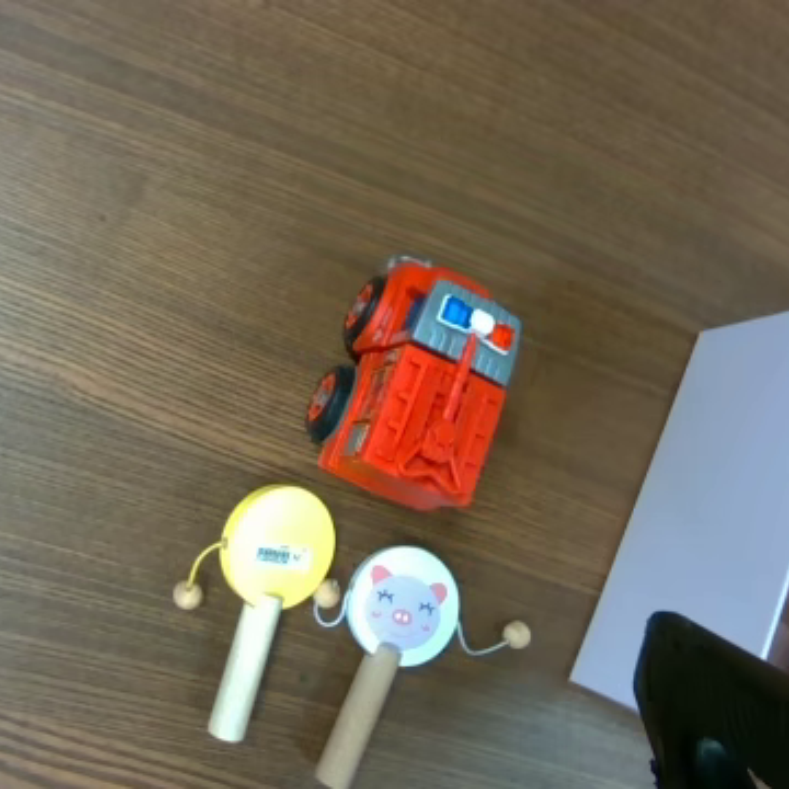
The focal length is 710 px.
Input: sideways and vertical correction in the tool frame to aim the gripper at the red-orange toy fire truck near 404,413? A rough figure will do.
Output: 36 millimeters to the right, 41 millimeters down
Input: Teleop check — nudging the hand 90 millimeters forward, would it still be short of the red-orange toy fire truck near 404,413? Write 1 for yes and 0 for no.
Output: 1
